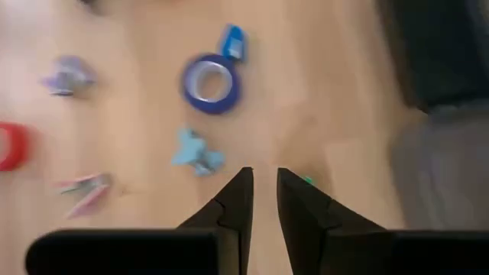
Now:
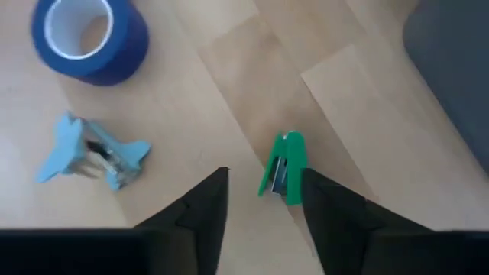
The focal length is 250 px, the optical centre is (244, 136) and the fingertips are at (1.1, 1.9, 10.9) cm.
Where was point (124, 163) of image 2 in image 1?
[208, 163]
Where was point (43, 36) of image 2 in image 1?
[184, 82]
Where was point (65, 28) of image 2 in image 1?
[196, 80]
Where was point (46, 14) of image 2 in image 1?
[190, 73]
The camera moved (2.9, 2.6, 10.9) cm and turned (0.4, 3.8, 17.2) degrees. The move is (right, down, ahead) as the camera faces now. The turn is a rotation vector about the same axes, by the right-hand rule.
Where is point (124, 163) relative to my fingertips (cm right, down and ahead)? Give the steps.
Same point in image 1: (208, 163)
Lens distortion: small
Corrected for the turn = (208, 163) rotated by (-0.4, -3.8, -17.2) degrees = (201, 177)
Parallax in x = 201 - 124 = 77 px
Pixels from centre = 201 - 244 = -43 px
Depth = (focal length * move right - pixels from centre * move ahead) / parallax = (250 * 2.9 - (-43) * 10.9) / 77 = (725 - (-468.7)) / 77 = 1193.7 / 77 = 15.5 cm
Right of the camera = (x - centre x) * depth / focal length = (124 - 244) * 15.5 / 250 = -7.4 cm
Down from the camera = (y - centre y) * depth / focal length = (163 - 136) * 15.5 / 250 = 1.7 cm
From the fingertips = (right, down, depth) - fingertips = (-7.4, 1.7, 15.5) - (1.1, 1.9, 10.9) = (-8.5, -0.2, 4.6) cm
Is that point where the fingertips would close? no
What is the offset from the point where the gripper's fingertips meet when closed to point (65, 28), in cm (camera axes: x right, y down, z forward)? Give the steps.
Same point in image 1: (196, 80)
Lens distortion: small
Corrected for the turn = (196, 80) rotated by (-0.4, -3.8, -17.2) degrees = (164, 100)
Parallax in x = 164 - 65 = 99 px
Pixels from centre = 164 - 244 = -80 px
Depth = (focal length * move right - pixels from centre * move ahead) / parallax = (250 * 2.9 - (-80) * 10.9) / 99 = (725 - (-872)) / 99 = 1597 / 99 = 16.1 cm
Right of the camera = (x - centre x) * depth / focal length = (65 - 244) * 16.1 / 250 = -11.5 cm
Down from the camera = (y - centre y) * depth / focal length = (28 - 136) * 16.1 / 250 = -7.0 cm
From the fingertips = (right, down, depth) - fingertips = (-11.5, -7.0, 16.1) - (1.1, 1.9, 10.9) = (-12.6, -8.9, 5.2) cm
Is that point where the fingertips would close? no
